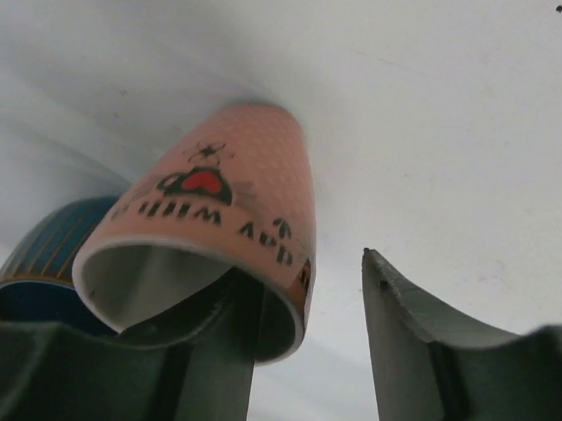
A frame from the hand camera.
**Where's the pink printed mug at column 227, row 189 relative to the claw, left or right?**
left

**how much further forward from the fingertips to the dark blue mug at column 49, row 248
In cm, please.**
approximately 1.2 centimeters

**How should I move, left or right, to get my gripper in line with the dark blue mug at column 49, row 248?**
left

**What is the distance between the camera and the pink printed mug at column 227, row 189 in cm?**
approximately 10.1 centimeters

